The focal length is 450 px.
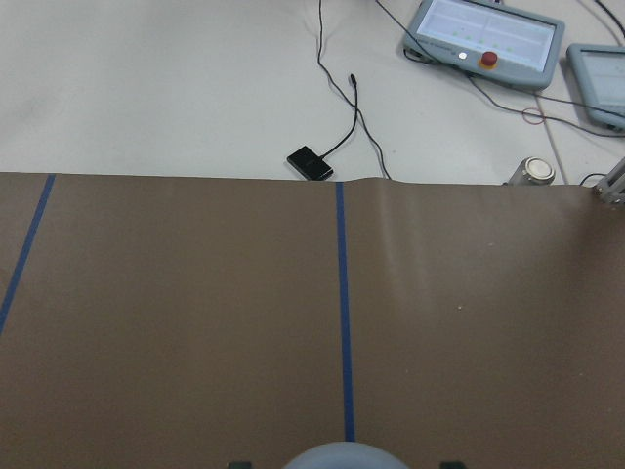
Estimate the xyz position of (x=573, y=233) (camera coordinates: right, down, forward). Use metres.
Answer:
(0.352, -0.005, 0.610)

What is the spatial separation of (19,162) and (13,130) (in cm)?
7.8

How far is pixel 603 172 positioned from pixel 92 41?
3.302 ft

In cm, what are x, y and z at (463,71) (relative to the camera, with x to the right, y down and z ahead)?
(30.4, -33.2, 91.3)

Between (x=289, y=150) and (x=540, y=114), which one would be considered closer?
(x=289, y=150)

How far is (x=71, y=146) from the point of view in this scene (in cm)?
78.2

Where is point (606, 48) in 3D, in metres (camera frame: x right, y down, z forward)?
(0.605, -0.386, 0.925)

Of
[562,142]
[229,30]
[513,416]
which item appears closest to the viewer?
[513,416]

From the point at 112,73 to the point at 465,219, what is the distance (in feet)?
2.330

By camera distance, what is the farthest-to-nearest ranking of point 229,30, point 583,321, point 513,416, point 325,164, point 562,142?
point 229,30, point 562,142, point 325,164, point 583,321, point 513,416

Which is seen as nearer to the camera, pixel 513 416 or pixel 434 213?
pixel 513 416

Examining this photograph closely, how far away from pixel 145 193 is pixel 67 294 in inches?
6.41

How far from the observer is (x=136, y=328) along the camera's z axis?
20.83 inches

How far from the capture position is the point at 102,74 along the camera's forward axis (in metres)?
0.872

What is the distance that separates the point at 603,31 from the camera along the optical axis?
1002mm

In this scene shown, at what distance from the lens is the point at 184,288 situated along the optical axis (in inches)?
21.85

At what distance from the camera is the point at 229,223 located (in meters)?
0.601

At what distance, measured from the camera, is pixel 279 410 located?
49.0 cm

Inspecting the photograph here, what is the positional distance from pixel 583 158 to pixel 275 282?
612 millimetres

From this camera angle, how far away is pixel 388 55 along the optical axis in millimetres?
932

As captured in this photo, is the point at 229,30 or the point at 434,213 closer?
the point at 434,213

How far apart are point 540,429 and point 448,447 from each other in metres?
0.104

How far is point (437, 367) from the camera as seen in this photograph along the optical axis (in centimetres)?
51.6
